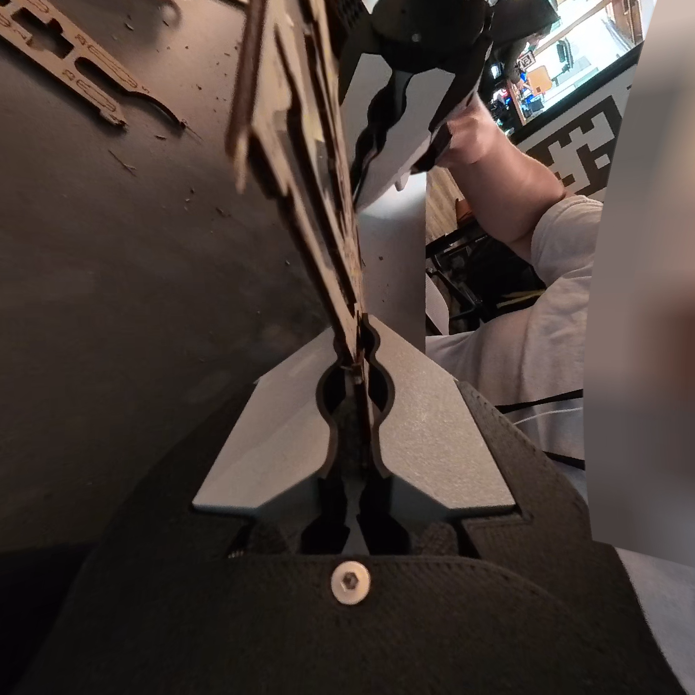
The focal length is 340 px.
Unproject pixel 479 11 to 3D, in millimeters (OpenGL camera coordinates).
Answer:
(84, 209, -207)

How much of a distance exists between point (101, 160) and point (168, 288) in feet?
0.167

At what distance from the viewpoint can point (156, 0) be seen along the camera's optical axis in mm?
171

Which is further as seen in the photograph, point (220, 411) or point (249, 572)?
point (220, 411)

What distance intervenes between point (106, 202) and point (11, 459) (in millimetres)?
88

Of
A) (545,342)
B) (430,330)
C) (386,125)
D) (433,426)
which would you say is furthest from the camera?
(430,330)

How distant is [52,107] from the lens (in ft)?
0.397

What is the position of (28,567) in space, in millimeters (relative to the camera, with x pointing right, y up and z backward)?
(-70, -48, -77)

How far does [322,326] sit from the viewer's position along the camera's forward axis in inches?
7.70

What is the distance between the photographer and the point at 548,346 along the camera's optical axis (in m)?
0.320

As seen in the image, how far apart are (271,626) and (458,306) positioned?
2389mm

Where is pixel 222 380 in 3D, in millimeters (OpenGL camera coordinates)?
(-50, -14, -139)

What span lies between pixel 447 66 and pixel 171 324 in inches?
8.85

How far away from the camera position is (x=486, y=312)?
1975mm

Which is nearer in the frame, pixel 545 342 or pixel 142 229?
pixel 142 229

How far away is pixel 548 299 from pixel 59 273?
1.285 ft

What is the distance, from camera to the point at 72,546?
90 millimetres

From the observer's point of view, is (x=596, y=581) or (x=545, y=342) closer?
(x=596, y=581)

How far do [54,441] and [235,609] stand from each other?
3.20 inches

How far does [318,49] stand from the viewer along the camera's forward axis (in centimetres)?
7.3

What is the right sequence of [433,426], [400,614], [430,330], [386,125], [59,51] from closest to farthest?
[400,614] < [433,426] < [59,51] < [386,125] < [430,330]

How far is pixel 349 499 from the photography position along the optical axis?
17.3 centimetres

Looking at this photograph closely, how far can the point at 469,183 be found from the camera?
379 millimetres
